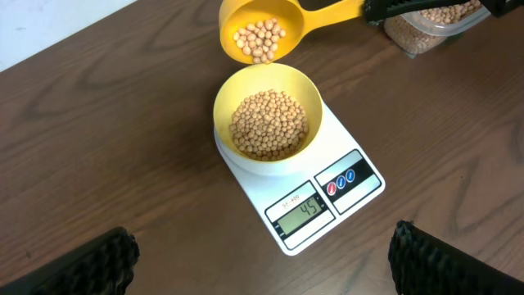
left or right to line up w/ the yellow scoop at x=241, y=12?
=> Pretty sure it's left.
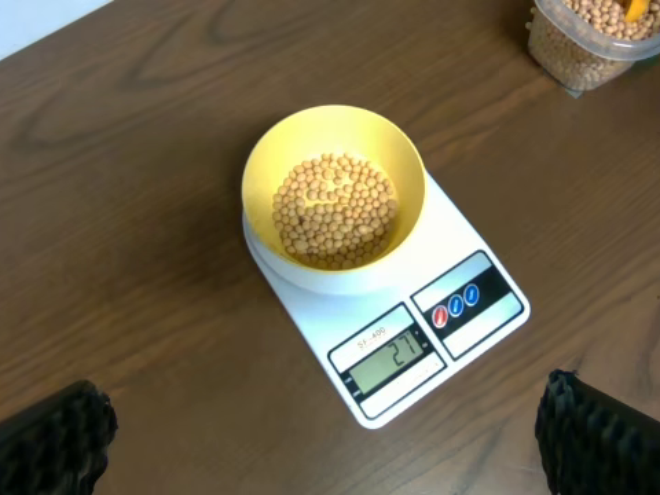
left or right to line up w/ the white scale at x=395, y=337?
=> Pretty sure it's right.
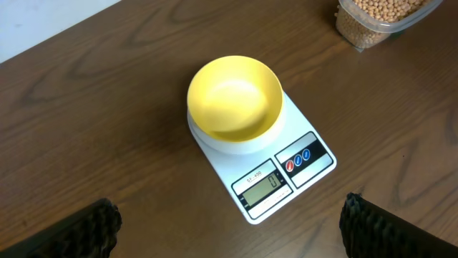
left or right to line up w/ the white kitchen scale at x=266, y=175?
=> Pretty sure it's right.
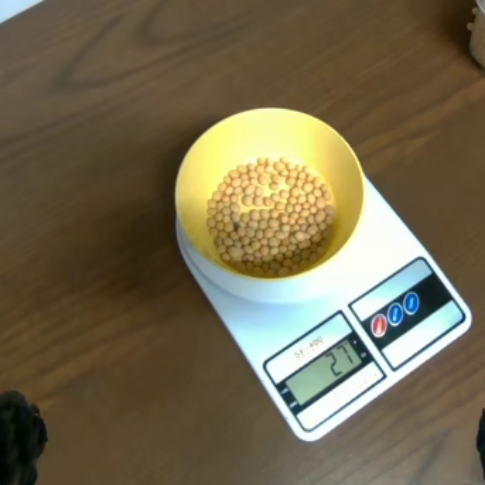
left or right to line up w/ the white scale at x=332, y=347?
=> Pretty sure it's right.
